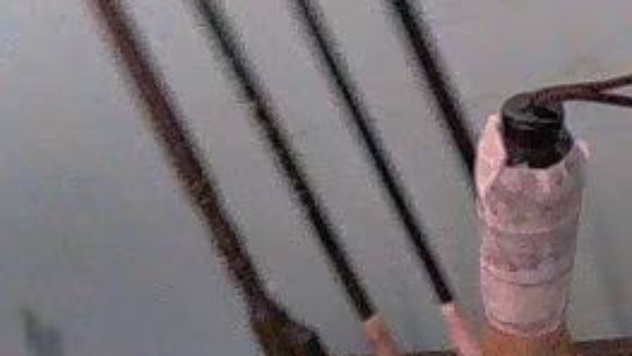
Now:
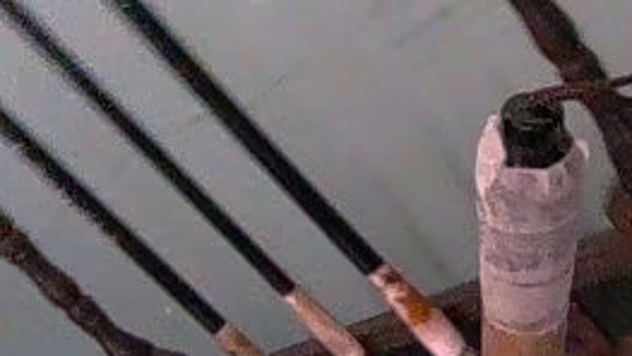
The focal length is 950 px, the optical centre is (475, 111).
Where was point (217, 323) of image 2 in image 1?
[367, 312]
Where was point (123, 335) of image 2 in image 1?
[265, 298]
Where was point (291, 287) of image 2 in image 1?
[450, 299]
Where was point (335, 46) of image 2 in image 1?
[521, 91]
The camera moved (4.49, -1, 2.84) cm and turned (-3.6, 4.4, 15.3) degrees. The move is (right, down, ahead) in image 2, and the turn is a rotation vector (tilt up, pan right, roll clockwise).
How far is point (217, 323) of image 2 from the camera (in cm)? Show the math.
Same point in image 1: (367, 312)
Lens distortion: small
Without the rotation = (367, 312) rotated by (3.6, -4.4, -15.3) degrees = (344, 284)
Parallax in x = 344 - 217 = 127 px
Pixels from centre = 344 - 475 = -131 px
Depth = (focal length * move right - pixels from centre * move ahead) / parallax = (950 * 4.49 - (-131) * 2.84) / 127 = (4265.5 - (-372.04)) / 127 = 4637.54 / 127 = 36.5 cm
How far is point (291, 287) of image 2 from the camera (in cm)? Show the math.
Same point in image 1: (450, 299)
Lens distortion: small
Without the rotation = (450, 299) rotated by (3.6, -4.4, -15.3) degrees = (421, 248)
Parallax in x = 421 - 291 = 130 px
Pixels from centre = 421 - 475 = -54 px
Depth = (focal length * move right - pixels from centre * move ahead) / parallax = (950 * 4.49 - (-54) * 2.84) / 130 = (4265.5 - (-153.36)) / 130 = 4418.86 / 130 = 34.0 cm
